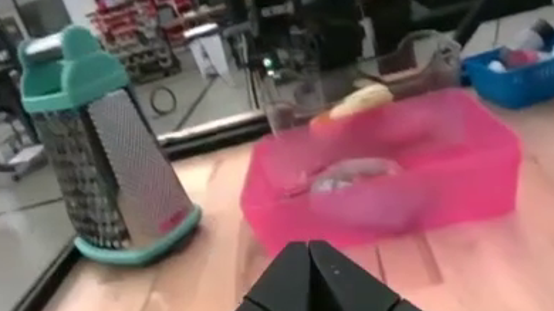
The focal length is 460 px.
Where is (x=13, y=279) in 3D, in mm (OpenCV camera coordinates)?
(-1462, 685, 2475)

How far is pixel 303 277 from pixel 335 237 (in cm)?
34.8

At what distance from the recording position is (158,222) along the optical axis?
0.498 m

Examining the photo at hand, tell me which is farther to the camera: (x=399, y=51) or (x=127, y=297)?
(x=399, y=51)

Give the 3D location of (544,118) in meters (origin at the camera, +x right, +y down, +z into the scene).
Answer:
(0.320, -0.044, 0.558)

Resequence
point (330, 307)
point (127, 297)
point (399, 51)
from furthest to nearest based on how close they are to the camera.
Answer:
point (399, 51) → point (127, 297) → point (330, 307)

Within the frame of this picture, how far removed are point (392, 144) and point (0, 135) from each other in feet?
15.516

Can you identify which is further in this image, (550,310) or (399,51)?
(399,51)

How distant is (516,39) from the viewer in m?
0.643

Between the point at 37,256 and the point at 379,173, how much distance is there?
272.1cm

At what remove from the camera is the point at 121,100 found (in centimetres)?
47.4

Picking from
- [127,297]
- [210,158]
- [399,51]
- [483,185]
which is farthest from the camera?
[210,158]

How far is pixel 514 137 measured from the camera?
0.392m

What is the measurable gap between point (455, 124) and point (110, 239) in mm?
416

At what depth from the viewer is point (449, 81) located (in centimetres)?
57.6

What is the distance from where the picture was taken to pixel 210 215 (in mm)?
571

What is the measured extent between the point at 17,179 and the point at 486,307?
464.8 centimetres

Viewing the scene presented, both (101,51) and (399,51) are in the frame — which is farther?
(399,51)

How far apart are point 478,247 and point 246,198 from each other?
20.9 centimetres

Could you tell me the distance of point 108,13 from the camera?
4587mm

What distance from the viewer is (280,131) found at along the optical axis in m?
0.575

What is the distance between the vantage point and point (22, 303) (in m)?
0.472

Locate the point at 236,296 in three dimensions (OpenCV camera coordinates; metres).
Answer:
(-0.037, 0.127, 0.409)
